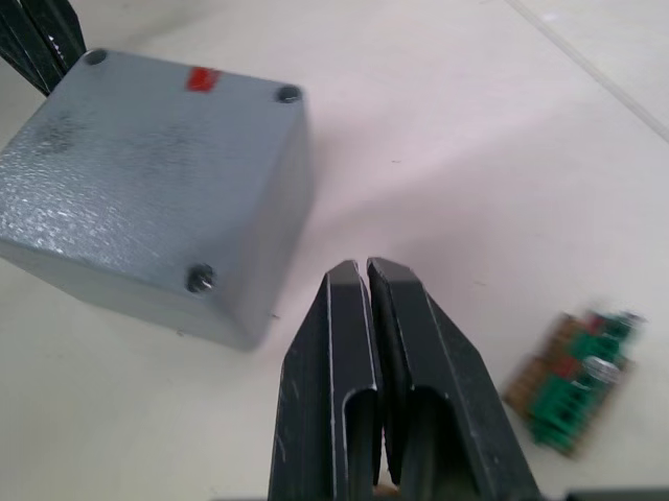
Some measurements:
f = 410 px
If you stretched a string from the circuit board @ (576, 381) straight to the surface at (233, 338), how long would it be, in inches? 4.4 inches
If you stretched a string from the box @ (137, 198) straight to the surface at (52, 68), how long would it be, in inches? 3.3 inches
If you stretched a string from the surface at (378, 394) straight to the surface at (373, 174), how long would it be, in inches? 5.1 inches
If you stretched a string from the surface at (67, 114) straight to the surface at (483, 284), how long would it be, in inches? 6.1 inches
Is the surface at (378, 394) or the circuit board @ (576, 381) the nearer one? the surface at (378, 394)
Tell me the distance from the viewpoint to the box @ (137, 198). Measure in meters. 0.113 meters
